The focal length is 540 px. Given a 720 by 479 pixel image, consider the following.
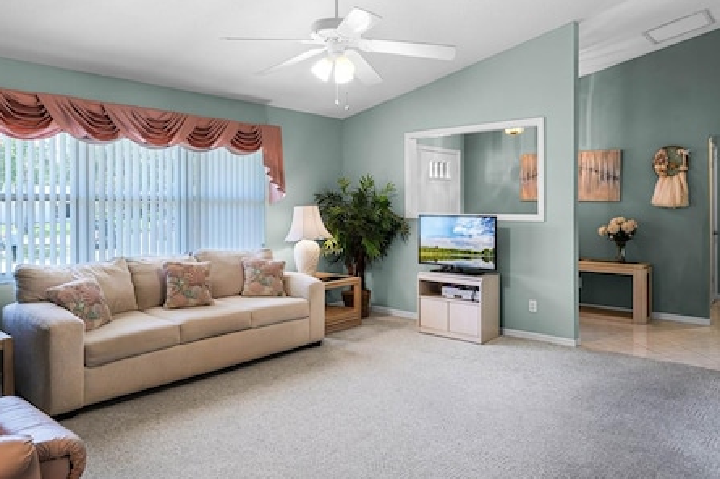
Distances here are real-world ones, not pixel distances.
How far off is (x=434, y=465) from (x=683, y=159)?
493cm

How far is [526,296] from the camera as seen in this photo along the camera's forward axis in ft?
17.6

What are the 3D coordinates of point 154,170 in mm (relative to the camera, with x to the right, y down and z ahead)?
(-1905, -642, 4949)

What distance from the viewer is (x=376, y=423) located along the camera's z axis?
10.9 feet

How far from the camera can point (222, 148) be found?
17.8ft

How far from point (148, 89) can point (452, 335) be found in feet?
12.0

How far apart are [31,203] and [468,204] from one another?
18.1ft

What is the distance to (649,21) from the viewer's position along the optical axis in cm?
498

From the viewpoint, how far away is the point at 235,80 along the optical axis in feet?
16.5

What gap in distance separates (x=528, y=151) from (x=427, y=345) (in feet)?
11.0

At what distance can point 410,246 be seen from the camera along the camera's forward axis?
6.22 m

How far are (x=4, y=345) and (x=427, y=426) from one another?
2606mm

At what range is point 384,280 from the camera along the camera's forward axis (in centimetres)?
649

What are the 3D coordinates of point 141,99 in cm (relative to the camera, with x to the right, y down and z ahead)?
(-197, -126, 476)

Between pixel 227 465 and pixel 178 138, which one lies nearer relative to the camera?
pixel 227 465

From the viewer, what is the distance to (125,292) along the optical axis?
428cm

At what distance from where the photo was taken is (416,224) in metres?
6.18

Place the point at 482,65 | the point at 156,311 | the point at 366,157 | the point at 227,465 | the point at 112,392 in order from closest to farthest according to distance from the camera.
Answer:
the point at 227,465, the point at 112,392, the point at 156,311, the point at 482,65, the point at 366,157

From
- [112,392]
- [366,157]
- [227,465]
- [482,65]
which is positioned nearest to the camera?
[227,465]

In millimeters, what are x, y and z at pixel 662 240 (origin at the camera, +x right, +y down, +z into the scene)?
(3453, -4, 6294)

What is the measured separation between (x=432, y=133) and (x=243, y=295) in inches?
105

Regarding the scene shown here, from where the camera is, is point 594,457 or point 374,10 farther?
point 374,10

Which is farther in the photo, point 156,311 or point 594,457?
point 156,311
